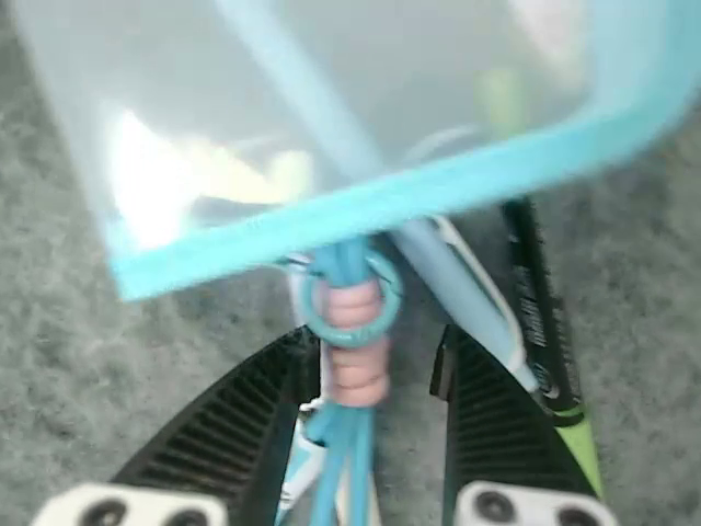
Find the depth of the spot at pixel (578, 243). 140mm
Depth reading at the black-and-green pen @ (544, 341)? 138mm
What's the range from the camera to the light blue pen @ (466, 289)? 134mm
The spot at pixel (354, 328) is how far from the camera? 122mm
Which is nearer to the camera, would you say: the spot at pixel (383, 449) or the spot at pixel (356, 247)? the spot at pixel (356, 247)
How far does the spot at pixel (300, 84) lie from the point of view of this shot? 126mm
